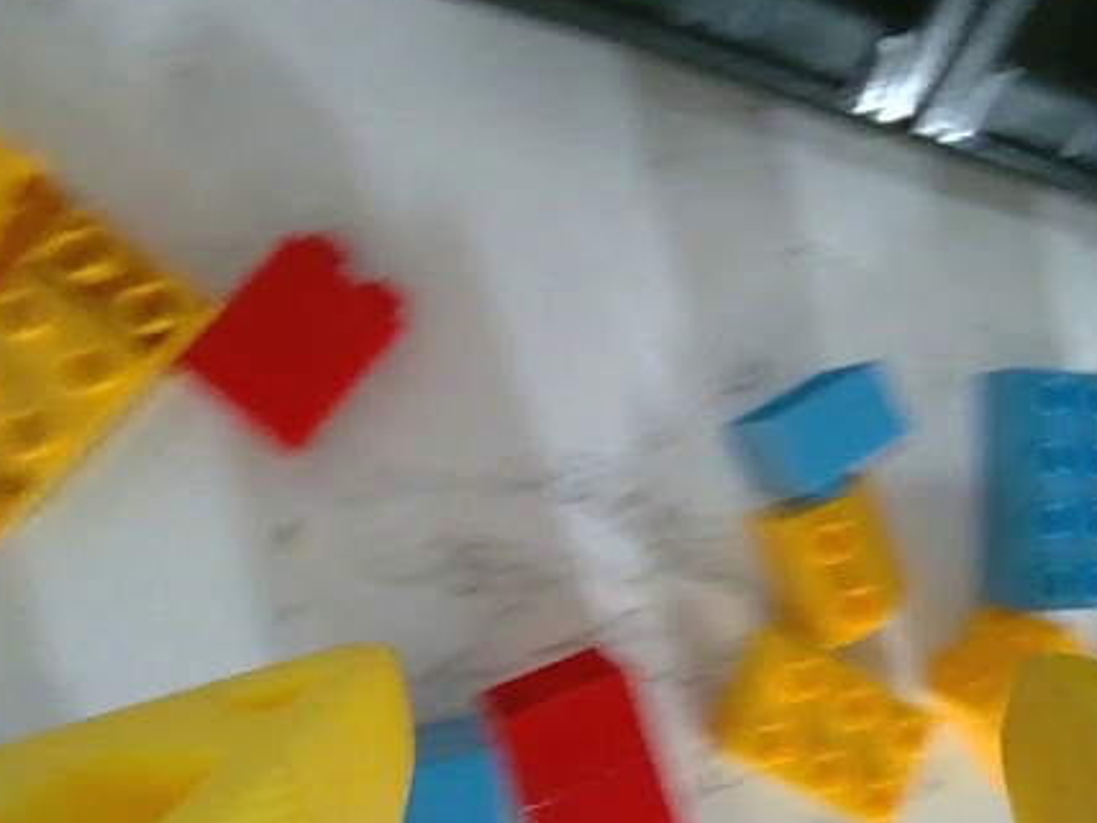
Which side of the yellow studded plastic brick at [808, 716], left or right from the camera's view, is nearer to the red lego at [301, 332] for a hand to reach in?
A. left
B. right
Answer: A
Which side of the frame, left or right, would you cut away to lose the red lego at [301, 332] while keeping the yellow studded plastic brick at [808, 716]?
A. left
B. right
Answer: A
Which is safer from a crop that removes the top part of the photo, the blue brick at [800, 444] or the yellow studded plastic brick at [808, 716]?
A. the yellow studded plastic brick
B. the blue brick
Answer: A
